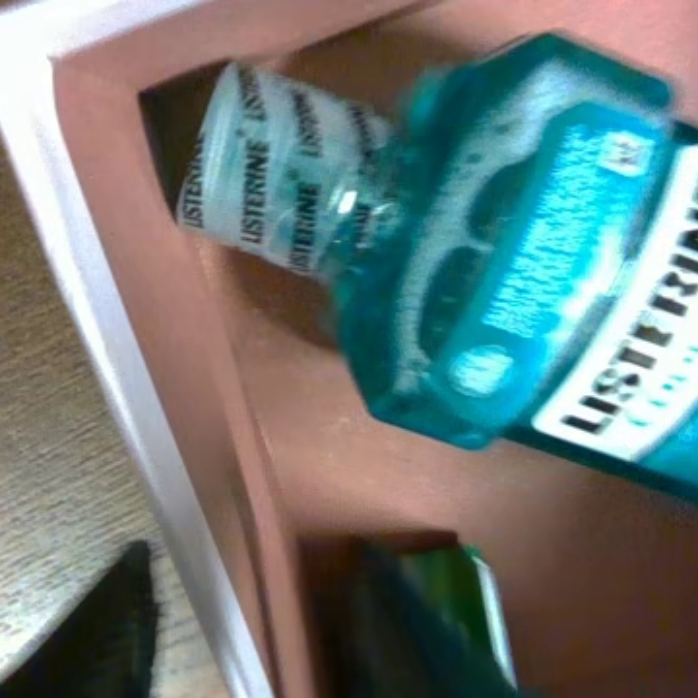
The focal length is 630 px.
Operator: What left/right and up/down correction puts the blue mouthwash bottle dead ahead of the jaws? No need to be exact.
Robot: right 2 in, then up 2 in
Operator: After going 0.8 in forward, am I still short of the blue mouthwash bottle?
Robot: no
